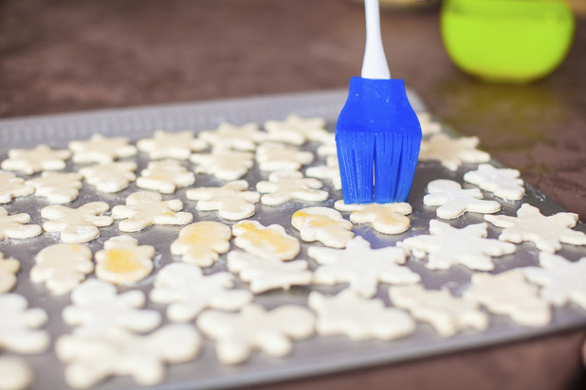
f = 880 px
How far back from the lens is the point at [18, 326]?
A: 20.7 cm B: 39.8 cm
B
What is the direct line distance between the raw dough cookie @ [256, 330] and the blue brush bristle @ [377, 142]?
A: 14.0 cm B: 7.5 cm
A
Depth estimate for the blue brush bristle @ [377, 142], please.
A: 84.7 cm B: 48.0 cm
B
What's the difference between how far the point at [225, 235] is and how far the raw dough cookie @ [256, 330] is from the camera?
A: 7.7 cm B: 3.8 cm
A
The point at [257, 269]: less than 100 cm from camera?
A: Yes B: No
A
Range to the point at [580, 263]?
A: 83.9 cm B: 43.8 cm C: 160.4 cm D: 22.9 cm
B
